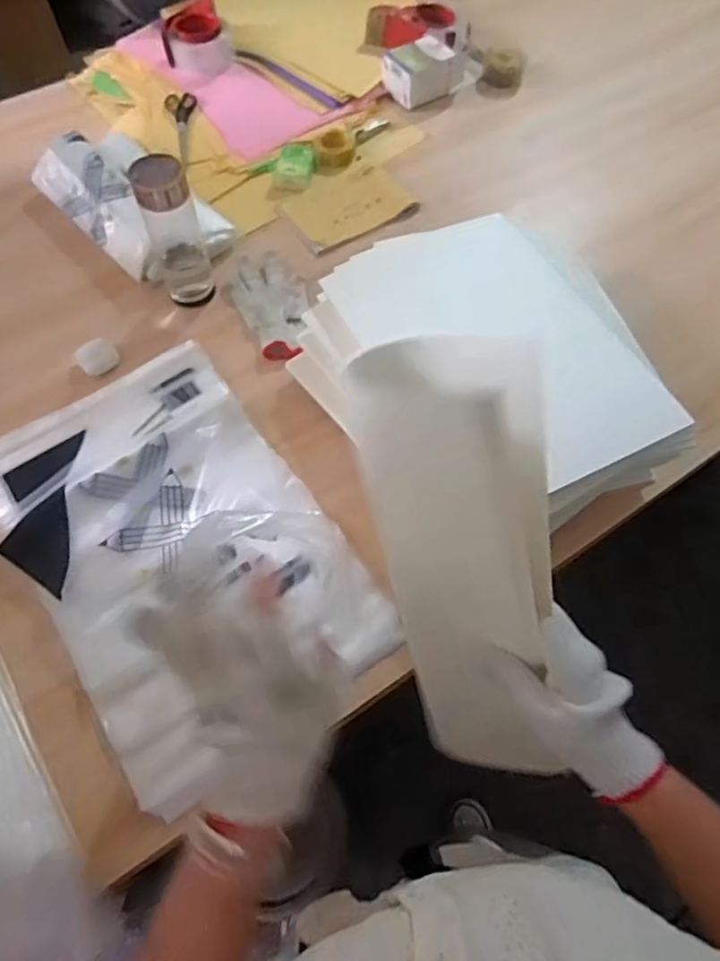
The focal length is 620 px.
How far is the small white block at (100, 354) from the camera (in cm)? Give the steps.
Opposite edges: (79, 367), (115, 346)
Real size ≈ 5.5 cm
Apparent size = √((115 − 79)² + (367 − 346)²) = 42 px
Depth = focal length × real size ÷ apparent size = 620 × 5.5 ÷ 42 = 81.2 cm
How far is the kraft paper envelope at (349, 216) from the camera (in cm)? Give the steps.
Opposite edges: (295, 229), (397, 181)
Real size ≈ 17.3 cm
Apparent size = √((397 − 295)² + (229 − 181)²) = 113 px
Depth = focal length × real size ÷ apparent size = 620 × 17.3 ÷ 113 = 94.9 cm
